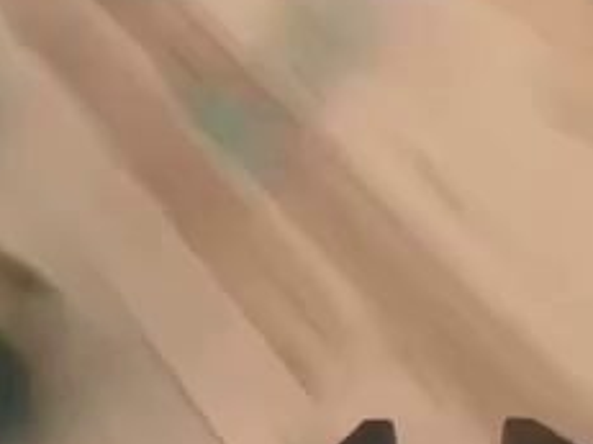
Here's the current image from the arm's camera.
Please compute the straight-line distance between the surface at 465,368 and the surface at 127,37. ~24.0cm
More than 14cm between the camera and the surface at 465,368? Yep
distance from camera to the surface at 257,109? ~38.4cm
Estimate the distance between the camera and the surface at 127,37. ~43.1cm
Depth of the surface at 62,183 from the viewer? ~42.7cm
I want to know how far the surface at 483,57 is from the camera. ~34.0cm
